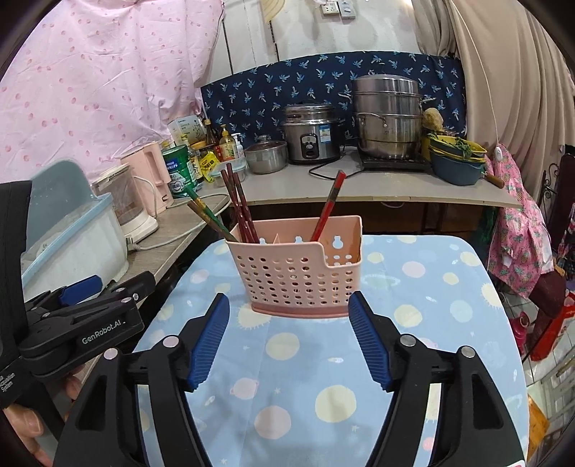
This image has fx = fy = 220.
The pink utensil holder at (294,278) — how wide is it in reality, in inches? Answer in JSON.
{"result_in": 7.0}
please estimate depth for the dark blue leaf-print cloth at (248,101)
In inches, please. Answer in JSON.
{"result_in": 40.7}
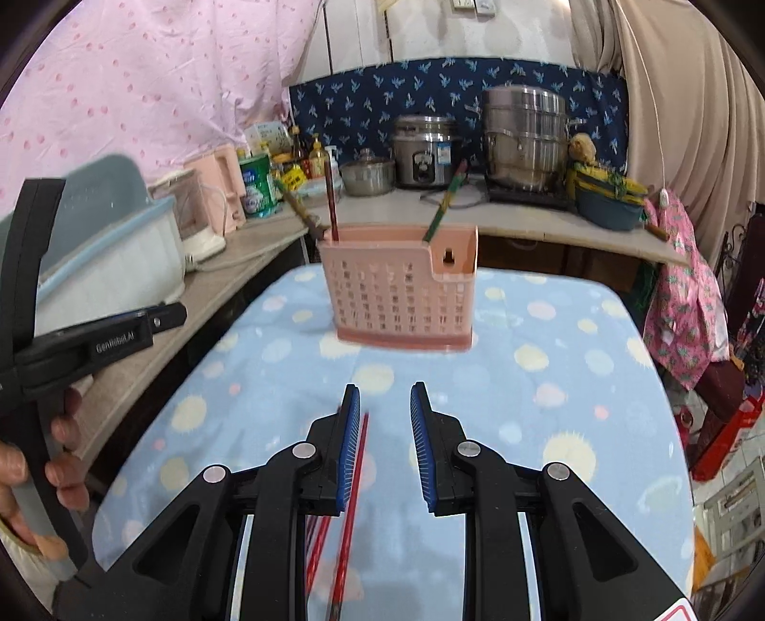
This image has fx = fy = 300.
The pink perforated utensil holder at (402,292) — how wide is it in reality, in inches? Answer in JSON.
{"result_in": 7.1}
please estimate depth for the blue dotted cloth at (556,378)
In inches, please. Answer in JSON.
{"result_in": 12.3}
